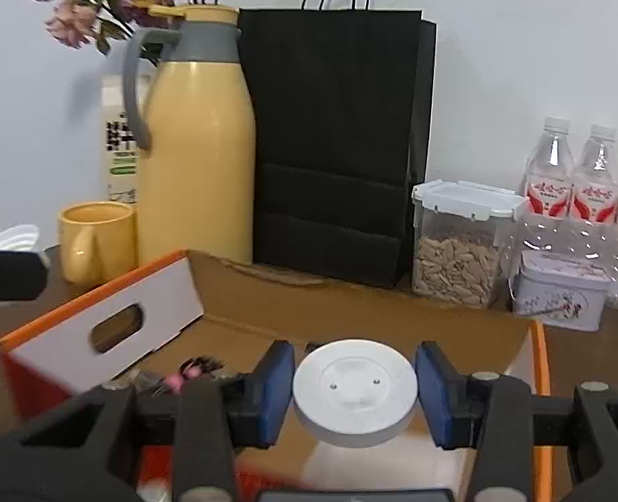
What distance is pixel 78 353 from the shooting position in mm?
341

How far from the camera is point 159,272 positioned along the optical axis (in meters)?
0.435

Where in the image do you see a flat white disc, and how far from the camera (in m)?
(354,392), 0.126 m

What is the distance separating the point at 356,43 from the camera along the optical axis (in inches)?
21.20

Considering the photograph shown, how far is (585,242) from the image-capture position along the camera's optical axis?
54.6cm

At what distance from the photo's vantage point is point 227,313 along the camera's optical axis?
0.475 m

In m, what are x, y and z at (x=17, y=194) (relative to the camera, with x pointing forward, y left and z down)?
(1.030, 0.688, -0.125)

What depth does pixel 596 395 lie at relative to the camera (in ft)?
0.265

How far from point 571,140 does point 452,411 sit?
584mm

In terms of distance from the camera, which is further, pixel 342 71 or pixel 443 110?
pixel 443 110

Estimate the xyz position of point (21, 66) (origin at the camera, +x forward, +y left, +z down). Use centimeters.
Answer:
(92.3, 64.3, -39.6)

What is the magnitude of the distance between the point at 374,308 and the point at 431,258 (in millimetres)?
167

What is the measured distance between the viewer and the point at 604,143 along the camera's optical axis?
1.742ft

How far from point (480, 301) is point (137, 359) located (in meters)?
0.365

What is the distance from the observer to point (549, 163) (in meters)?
0.568

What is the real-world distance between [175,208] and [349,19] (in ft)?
0.951

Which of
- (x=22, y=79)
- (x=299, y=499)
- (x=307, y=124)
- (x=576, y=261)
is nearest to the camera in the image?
(x=299, y=499)

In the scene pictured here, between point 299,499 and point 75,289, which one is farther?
point 75,289
